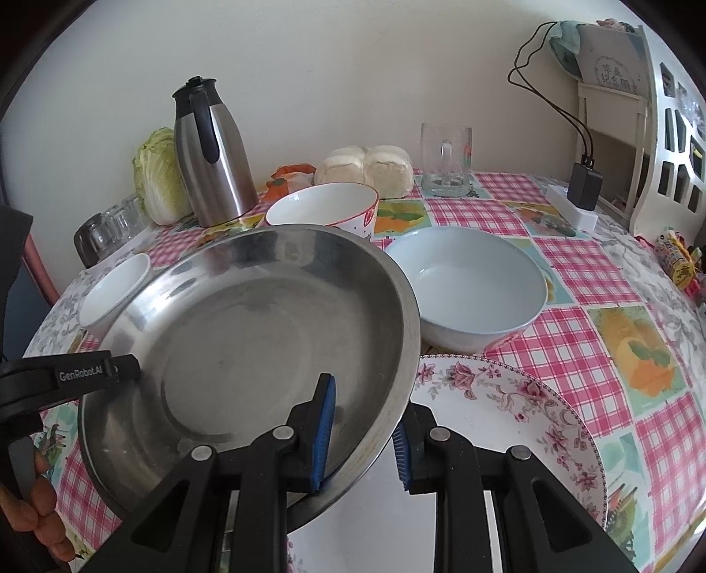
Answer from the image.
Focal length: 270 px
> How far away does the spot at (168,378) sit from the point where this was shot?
15.1 cm
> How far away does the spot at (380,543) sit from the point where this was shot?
9.6 cm
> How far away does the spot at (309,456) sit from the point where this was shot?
7.0 cm
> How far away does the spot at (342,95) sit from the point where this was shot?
42.6 cm
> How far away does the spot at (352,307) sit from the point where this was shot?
16.9 cm
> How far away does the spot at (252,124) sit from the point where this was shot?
45.8 cm
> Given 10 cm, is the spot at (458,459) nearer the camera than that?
Yep
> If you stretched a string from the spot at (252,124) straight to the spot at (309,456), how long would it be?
63.6 cm
